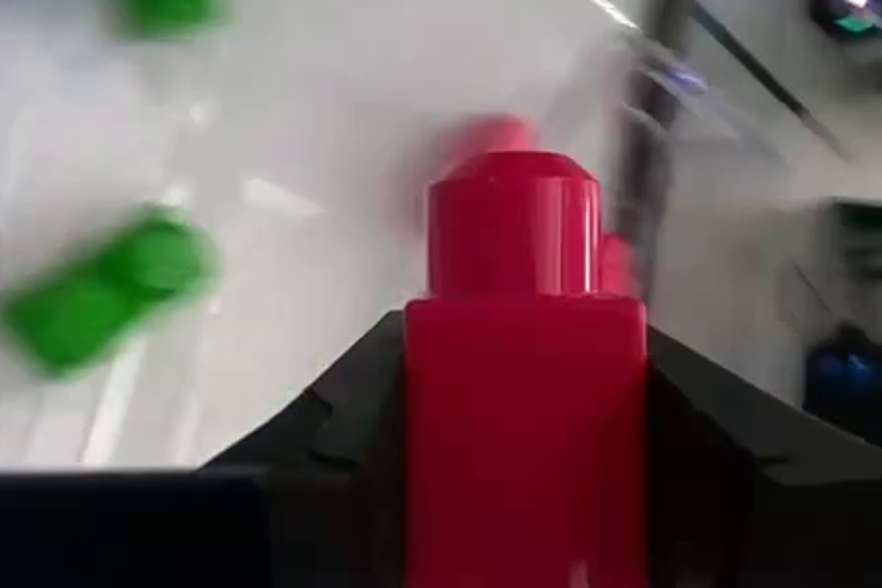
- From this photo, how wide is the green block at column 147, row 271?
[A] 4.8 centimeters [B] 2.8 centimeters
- B
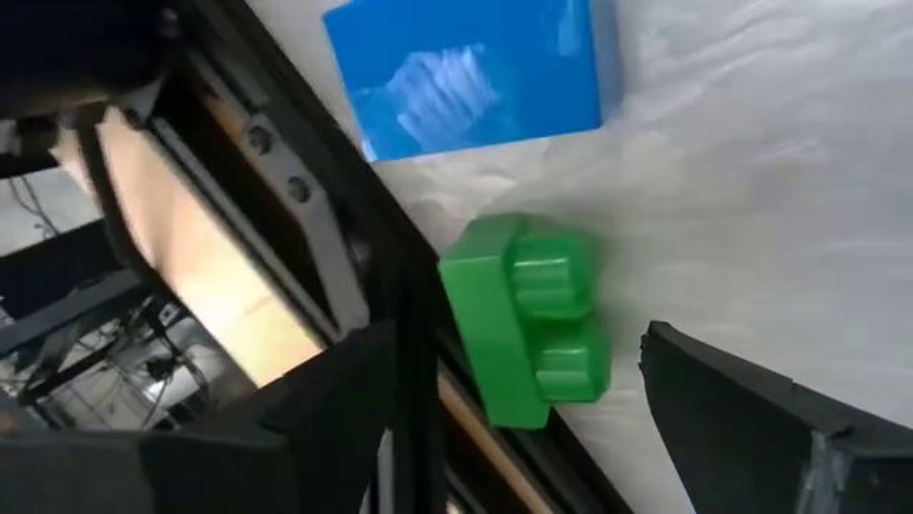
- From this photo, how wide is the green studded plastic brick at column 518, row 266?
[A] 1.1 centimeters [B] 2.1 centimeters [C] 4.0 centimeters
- C
